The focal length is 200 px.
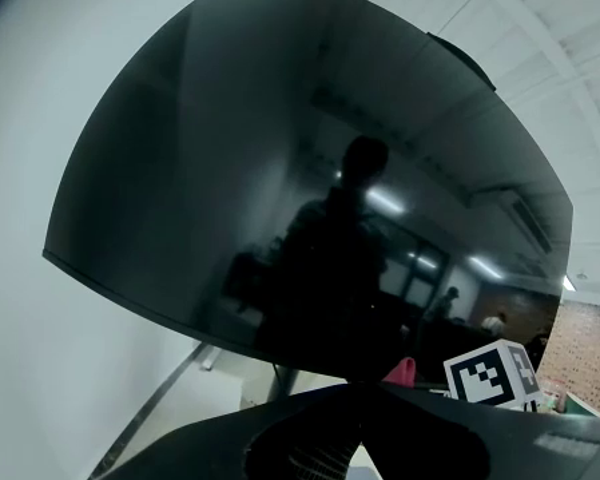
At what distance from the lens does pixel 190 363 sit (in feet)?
4.742

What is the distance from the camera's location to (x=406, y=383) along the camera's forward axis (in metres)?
0.198

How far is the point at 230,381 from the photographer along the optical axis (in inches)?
55.08

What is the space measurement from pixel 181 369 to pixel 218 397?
0.359m

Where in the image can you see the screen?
(308,198)

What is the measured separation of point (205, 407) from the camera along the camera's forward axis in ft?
3.432

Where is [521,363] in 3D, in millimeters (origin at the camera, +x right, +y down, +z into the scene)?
(193, 105, 89)

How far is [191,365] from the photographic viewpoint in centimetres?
142.3

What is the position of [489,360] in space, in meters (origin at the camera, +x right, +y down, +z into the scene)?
(0.161, 0.101, 0.105)

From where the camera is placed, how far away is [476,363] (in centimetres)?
11.3

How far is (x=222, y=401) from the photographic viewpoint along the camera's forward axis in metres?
1.147

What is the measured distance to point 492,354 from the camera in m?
0.106
